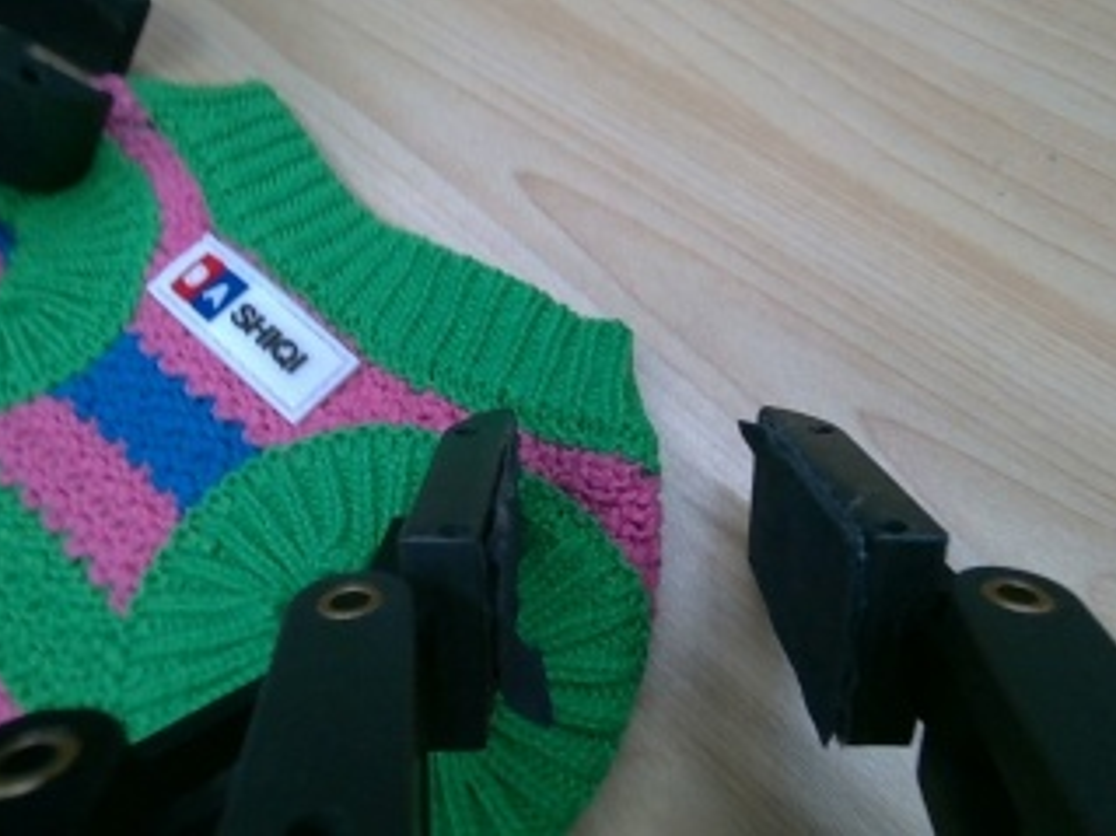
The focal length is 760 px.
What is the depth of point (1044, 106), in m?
0.149
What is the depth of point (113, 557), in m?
0.106
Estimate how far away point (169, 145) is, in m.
0.138
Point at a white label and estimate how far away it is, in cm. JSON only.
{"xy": [243, 316], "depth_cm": 12.3}
